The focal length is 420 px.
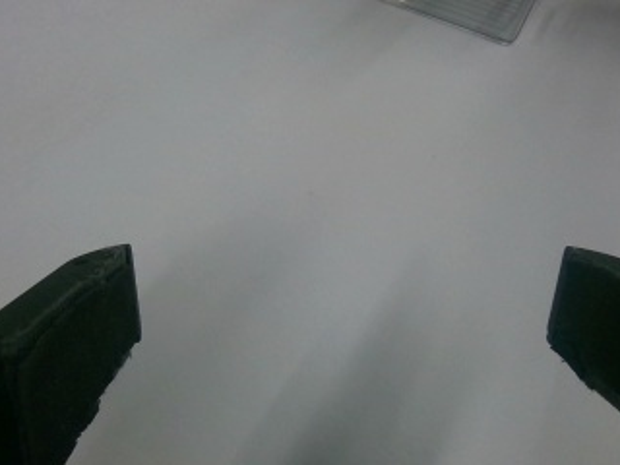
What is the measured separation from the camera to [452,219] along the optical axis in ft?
0.70

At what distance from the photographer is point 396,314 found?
0.18 m

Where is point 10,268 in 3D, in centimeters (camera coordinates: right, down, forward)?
(-12.8, 1.5, 17.7)

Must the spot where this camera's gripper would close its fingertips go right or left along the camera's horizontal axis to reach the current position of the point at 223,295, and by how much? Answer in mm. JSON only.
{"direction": "left", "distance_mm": 45}

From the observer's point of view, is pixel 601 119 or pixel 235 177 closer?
pixel 235 177

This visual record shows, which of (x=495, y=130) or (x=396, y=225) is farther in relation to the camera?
(x=495, y=130)

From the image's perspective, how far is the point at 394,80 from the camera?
10.90 inches

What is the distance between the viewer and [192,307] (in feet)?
0.57

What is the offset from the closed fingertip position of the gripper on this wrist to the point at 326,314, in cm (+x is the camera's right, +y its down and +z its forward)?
(-0.2, 2.7, 6.4)

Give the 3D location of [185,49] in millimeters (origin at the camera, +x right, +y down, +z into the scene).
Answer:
(-83, -122, 278)

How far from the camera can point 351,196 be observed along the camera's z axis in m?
0.22

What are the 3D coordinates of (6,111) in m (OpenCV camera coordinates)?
(-0.169, -0.067, 0.231)

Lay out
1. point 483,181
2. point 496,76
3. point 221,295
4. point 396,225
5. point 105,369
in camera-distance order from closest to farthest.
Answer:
point 105,369 → point 221,295 → point 396,225 → point 483,181 → point 496,76

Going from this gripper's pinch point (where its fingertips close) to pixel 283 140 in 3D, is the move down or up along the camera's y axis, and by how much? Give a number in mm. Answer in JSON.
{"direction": "up", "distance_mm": 59}

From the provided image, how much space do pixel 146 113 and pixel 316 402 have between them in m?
0.18

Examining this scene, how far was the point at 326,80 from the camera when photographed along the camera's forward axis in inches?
10.66

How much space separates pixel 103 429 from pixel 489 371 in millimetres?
147

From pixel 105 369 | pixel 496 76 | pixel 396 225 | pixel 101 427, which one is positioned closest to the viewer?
pixel 105 369

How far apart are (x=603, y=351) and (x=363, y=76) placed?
23.6cm

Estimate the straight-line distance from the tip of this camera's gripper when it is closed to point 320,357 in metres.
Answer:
0.07

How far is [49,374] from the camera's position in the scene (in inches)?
2.37

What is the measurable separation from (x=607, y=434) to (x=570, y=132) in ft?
0.59

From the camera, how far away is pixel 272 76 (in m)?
0.27

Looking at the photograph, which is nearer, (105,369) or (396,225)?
(105,369)

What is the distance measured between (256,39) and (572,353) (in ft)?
0.90

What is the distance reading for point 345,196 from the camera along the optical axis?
0.22 metres

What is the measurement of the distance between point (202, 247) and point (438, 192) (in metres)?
0.12
